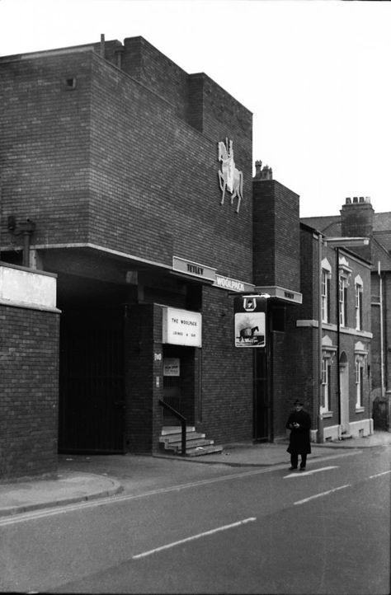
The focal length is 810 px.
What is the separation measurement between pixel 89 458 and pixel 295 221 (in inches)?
520

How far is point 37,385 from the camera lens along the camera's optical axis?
51.4 ft

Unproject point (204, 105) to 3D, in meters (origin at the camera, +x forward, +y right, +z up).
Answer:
(23.58, 0.28, 5.59)

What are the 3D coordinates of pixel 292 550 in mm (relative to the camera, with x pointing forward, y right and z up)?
(8320, 997, -2610)

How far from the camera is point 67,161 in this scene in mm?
17000

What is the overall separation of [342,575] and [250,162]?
805 inches

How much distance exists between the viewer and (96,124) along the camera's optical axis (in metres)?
17.3

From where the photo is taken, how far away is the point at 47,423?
15883mm

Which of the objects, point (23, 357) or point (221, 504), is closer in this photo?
point (221, 504)

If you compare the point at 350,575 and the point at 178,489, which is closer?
the point at 350,575

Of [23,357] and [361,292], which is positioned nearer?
[23,357]

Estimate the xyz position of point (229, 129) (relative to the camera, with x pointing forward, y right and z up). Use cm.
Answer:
(2506, 106, 520)

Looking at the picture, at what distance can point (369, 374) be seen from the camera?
3894 centimetres

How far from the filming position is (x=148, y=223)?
1912 centimetres

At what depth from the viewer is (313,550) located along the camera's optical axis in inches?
332

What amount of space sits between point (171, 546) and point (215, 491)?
5589 millimetres

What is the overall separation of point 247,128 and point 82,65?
10018 mm

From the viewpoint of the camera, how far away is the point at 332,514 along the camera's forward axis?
1095cm

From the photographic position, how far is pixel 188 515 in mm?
11406

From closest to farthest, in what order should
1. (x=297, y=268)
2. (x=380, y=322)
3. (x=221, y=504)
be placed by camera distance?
(x=221, y=504), (x=297, y=268), (x=380, y=322)

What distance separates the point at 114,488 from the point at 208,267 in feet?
31.4

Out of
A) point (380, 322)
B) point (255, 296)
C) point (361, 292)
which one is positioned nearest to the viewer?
point (255, 296)

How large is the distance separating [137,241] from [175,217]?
2.86m
